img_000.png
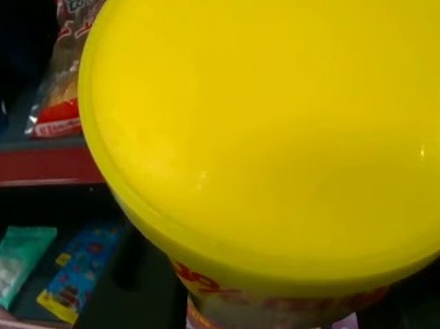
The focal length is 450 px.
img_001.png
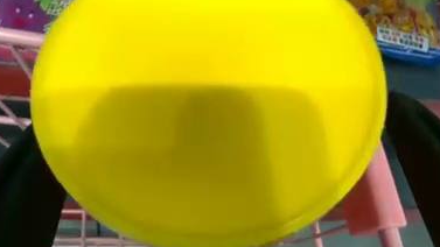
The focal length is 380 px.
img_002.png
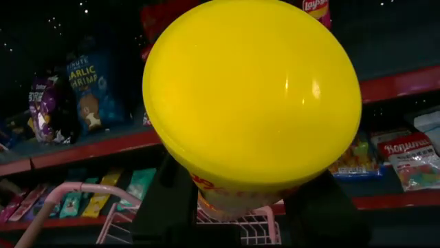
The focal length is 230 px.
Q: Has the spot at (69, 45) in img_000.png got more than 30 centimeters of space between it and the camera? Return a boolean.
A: true
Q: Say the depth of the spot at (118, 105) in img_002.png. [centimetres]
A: roughly 61.7 centimeters
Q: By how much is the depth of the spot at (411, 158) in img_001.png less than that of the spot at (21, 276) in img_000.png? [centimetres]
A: 74.3 centimeters
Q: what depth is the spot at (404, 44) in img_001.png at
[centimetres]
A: roughly 46.8 centimeters
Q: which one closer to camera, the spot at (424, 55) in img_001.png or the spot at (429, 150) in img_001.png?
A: the spot at (429, 150) in img_001.png
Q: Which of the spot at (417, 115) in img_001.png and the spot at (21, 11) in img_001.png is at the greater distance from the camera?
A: the spot at (21, 11) in img_001.png
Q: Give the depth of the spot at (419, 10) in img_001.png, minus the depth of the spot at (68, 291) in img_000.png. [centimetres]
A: -30.0 centimeters
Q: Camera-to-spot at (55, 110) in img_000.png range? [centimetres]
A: roughly 46.9 centimeters
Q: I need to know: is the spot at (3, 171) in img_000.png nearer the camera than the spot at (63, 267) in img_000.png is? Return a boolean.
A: true
